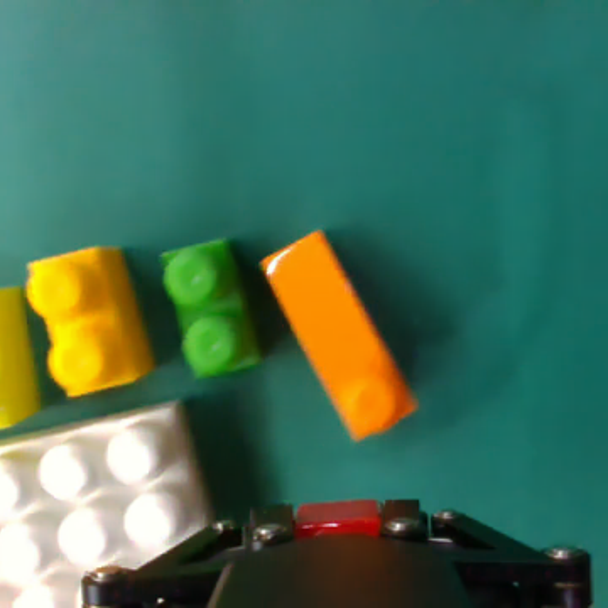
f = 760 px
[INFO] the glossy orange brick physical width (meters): 0.033
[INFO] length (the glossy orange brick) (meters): 0.099
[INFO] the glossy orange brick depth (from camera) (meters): 0.350
